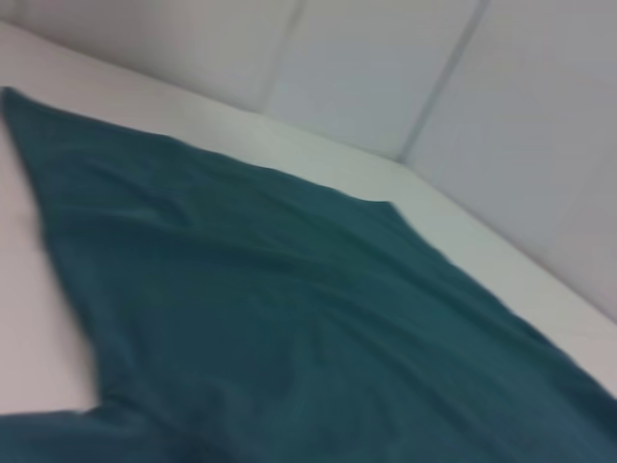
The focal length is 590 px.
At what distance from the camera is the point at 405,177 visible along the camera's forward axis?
3.859 feet

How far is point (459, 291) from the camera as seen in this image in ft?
2.197

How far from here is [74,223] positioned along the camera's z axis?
412mm

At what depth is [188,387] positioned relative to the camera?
31.8 cm

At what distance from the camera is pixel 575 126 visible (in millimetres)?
1020

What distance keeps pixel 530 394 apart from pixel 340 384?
216mm

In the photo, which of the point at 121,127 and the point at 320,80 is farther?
the point at 320,80

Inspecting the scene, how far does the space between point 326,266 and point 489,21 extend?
0.850 meters

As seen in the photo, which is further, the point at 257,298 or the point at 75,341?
the point at 257,298

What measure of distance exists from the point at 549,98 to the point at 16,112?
0.885m

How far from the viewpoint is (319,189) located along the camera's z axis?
30.81 inches

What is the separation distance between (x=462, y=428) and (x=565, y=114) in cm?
79.6

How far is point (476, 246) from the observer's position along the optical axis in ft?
3.061

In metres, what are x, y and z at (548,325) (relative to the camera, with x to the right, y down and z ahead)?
(0.304, 0.111, 0.733)

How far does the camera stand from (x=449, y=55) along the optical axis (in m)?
1.222

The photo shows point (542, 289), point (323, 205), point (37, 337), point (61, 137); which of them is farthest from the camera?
point (542, 289)

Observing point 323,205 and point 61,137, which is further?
point 323,205

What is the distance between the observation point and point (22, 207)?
409mm

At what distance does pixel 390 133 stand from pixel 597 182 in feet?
1.393

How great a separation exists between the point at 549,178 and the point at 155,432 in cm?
93.6

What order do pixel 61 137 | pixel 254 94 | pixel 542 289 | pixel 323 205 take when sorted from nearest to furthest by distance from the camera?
1. pixel 61 137
2. pixel 323 205
3. pixel 542 289
4. pixel 254 94

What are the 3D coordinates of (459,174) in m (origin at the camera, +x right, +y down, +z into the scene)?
(0.317, -0.125, 1.189)

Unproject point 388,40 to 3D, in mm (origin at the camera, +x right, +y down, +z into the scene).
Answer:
(163, -372, 1126)
